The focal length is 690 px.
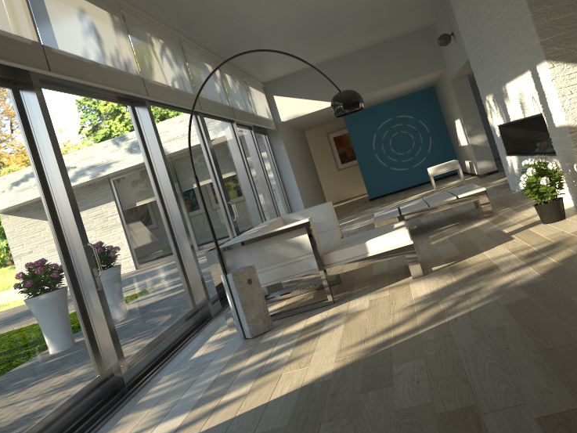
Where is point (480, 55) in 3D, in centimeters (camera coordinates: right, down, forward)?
(234, -196, 844)

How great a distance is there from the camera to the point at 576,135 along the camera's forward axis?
224 inches

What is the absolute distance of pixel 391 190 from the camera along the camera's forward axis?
55.6 feet

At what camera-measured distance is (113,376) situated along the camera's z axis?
14.6ft

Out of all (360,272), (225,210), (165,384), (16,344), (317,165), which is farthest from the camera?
(317,165)

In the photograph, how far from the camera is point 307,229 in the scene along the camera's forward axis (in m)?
5.19

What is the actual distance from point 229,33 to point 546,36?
14.3 feet

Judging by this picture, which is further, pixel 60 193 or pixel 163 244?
pixel 163 244

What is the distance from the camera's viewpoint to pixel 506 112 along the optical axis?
7.96 m

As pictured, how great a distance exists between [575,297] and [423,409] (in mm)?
1267

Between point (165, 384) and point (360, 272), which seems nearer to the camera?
point (165, 384)

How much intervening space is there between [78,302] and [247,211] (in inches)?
194

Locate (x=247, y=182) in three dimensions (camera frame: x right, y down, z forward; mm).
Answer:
(-586, -487, 9759)

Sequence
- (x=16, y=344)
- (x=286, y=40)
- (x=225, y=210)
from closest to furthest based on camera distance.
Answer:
(x=16, y=344), (x=225, y=210), (x=286, y=40)

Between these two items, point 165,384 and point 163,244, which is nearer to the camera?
point 165,384

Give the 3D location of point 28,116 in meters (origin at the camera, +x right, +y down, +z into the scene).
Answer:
(-1.67, -0.64, 4.38)

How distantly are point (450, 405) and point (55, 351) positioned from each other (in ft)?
7.83

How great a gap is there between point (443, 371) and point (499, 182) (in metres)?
8.56

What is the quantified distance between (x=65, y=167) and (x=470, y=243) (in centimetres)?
345

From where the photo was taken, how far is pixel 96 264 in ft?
15.1

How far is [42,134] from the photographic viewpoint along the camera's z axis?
4.38 meters

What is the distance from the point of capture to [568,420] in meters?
2.17

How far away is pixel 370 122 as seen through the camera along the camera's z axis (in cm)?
1688
